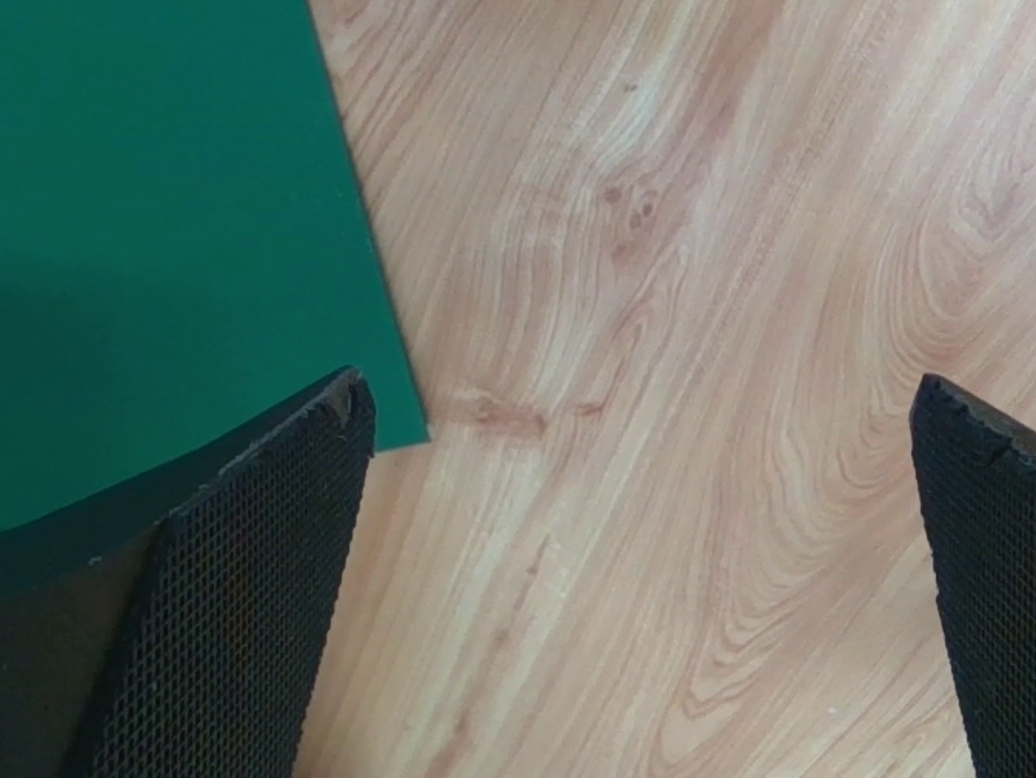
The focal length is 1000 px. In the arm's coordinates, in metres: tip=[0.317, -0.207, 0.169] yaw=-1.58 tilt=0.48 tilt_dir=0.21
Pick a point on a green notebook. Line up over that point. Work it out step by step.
Green notebook: pixel (10, 254)
Going straight down, the gripper lands at: (705, 117)
Gap right in the image ~ -0.215 m
Gap up in the image ~ -0.044 m
Image right, in the arm's axes = (cos(yaw), sin(yaw)) = (cos(-1.58), sin(-1.58)) = (-0.009, -1.000)
Image up, in the arm's axes = (-sin(yaw), cos(yaw)) = (1.000, -0.009)
Move = gap right * image right + gap up * image up = -0.215 * (-0.009, -1.000) + (-0.044) * (1.000, -0.009) = (-0.042, 0.215) m
Target = tip + move = (0.317, -0.207) + (-0.042, 0.215) = (0.275, 0.008) m
Length of the move = sqrt((-0.042)**2 + 0.215**2) = 0.219 m
Already lined up (within 0.02 m)? 0.219 >= 0.02, so no
